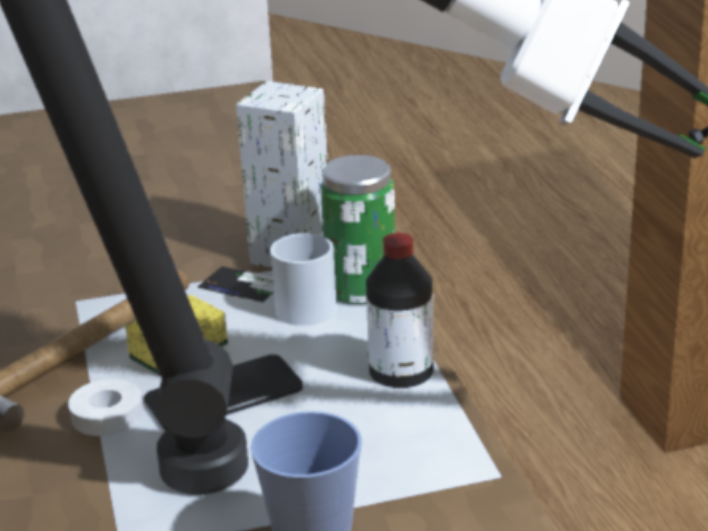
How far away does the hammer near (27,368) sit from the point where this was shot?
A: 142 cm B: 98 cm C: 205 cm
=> A
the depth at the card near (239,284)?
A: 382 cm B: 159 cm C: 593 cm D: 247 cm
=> B
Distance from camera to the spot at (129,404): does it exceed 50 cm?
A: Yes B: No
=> A
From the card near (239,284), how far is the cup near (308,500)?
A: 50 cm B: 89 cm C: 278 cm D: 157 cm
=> A
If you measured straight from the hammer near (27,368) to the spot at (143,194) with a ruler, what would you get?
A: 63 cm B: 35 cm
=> B
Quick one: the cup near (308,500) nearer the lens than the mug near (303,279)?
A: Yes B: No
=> A
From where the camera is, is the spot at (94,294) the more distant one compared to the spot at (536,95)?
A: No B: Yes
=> B
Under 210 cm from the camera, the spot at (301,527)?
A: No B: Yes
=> B
